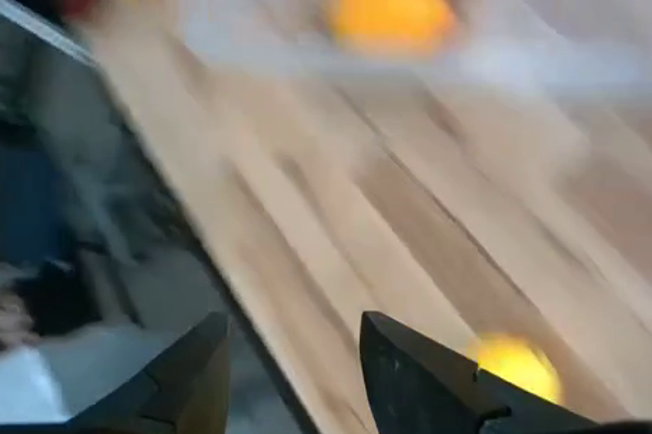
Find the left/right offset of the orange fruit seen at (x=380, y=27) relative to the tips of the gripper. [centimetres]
6.5 to the right

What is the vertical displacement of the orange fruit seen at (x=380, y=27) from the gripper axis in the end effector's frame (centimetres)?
9.1 up

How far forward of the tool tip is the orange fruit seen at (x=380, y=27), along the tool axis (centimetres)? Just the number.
23.2

